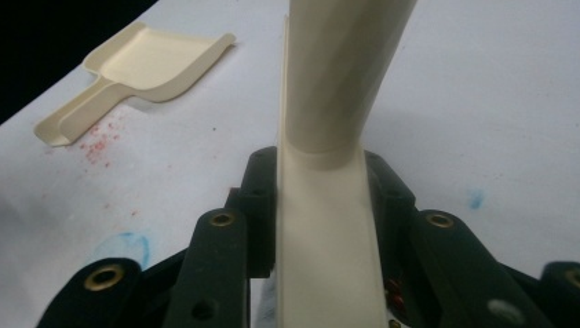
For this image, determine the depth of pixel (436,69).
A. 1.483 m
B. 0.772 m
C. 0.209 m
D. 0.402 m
C
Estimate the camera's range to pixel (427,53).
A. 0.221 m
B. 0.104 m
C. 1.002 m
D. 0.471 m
A
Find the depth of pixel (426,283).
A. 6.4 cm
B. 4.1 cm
A
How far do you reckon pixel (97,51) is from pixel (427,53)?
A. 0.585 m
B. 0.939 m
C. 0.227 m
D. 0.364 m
D
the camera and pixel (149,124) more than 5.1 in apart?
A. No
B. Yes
B
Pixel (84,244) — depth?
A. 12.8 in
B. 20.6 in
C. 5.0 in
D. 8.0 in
D
